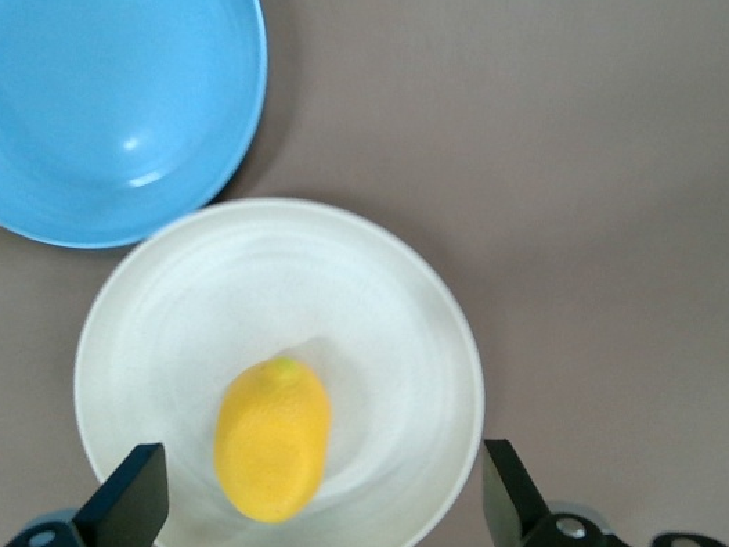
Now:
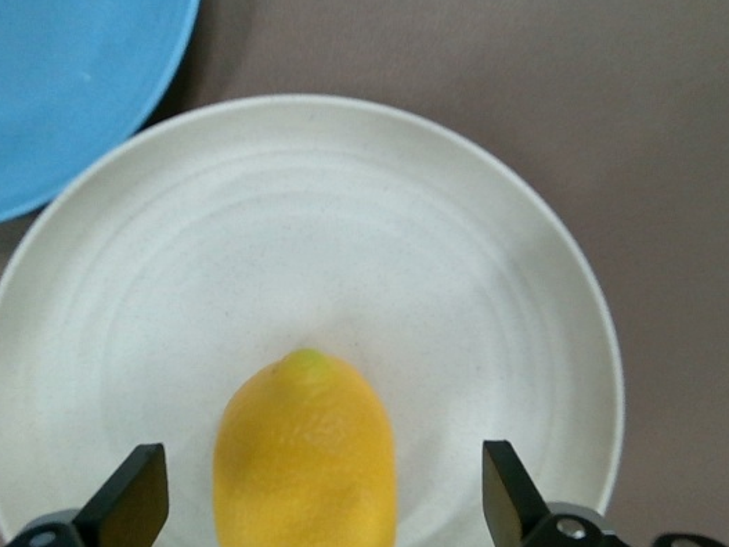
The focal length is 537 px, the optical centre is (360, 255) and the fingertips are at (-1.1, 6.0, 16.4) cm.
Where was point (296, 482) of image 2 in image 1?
[264, 435]
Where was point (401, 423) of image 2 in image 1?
[342, 412]
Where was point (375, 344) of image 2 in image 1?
[333, 358]
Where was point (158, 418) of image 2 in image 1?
[184, 382]
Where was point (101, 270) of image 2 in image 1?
[164, 282]
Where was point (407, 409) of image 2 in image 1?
[348, 403]
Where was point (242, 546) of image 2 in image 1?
[228, 467]
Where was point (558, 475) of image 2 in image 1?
[440, 463]
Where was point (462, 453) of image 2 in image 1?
[380, 439]
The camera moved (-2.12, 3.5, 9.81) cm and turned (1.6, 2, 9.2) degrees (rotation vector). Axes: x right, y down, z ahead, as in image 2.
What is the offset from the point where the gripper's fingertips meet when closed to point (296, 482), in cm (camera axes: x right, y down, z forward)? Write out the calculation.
Same point in image 1: (264, 435)
Lens distortion: small, but there's too little parallax to triangulate reliably
Estimated depth ≈ 15.6 cm
Right of the camera = (x - centre x) · depth / focal length = (296 - 360) · 15.6 / 537 = -1.9 cm
Down from the camera = (y - centre y) · depth / focal length = (482 - 255) · 15.6 / 537 = 6.6 cm
Offset = (right, down, depth) - fingertips = (-1.9, 6.6, 15.6) - (-1.1, 6.0, 16.4) = (-0.8, 0.6, -0.8) cm
Is that point where the fingertips would close? yes
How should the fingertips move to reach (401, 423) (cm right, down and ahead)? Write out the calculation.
Same point in image 1: (342, 412)
Lens distortion: small
Corrected for the turn = (342, 412) rotated by (-1.6, -2, -9.2) degrees = (350, 431)
Shift in x = 350 - 401 = -51 px
Pixels from centre = 350 - 360 = -10 px
Depth = (focal length · move right - pixels from centre · move ahead) / shift = (537 · (-2.12) - (-10) · 9.81) / (-51) = (-1138.44 - (-98.1)) / (-51) = -1040.34 / (-51) = 20.4 cm
Right of the camera = (x - centre x) · depth / focal length = (401 - 360) · 20.4 / 537 = 1.6 cm
Down from the camera = (y - centre y) · depth / focal length = (423 - 255) · 20.4 / 537 = 6.4 cm
Offset = (right, down, depth) - fingertips = (1.6, 6.4, 20.4) - (-1.1, 6.0, 16.4) = (2.7, 0.4, 4.0) cm
Is that point where the fingertips would close? no
